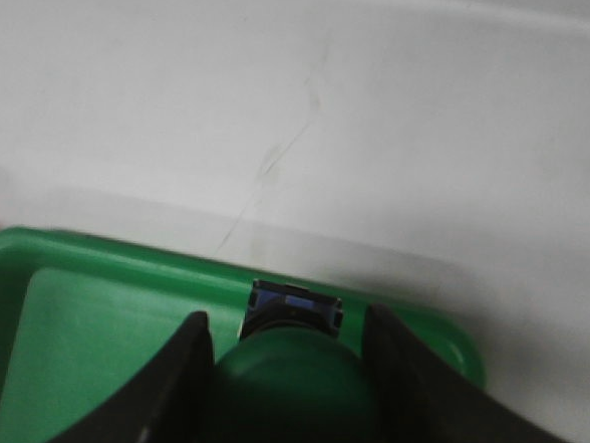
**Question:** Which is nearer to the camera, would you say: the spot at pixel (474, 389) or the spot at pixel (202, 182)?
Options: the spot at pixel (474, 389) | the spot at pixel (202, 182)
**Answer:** the spot at pixel (474, 389)

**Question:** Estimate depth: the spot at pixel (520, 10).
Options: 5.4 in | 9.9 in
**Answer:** 9.9 in

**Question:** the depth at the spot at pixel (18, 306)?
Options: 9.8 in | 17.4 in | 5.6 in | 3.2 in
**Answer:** 9.8 in

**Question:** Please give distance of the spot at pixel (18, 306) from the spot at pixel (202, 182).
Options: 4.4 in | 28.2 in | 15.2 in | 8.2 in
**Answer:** 4.4 in

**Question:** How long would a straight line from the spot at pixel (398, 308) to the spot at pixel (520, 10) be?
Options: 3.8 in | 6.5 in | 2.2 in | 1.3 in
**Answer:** 6.5 in

